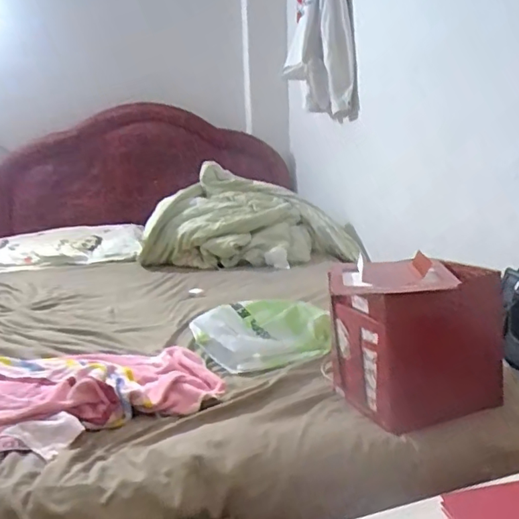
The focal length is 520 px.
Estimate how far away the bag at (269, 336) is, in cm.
119.3
